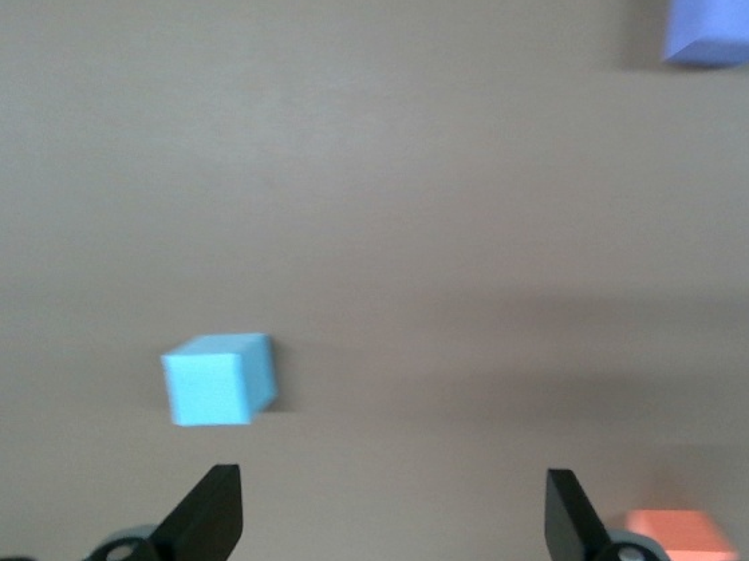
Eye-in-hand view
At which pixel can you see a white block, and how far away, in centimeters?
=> I don't see the white block anywhere in the frame.
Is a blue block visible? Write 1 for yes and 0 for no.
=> 1
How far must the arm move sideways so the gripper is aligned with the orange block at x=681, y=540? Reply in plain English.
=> The sideways correction needed to align the end effector with the orange block at x=681, y=540 is 22.3 centimetres to the right.
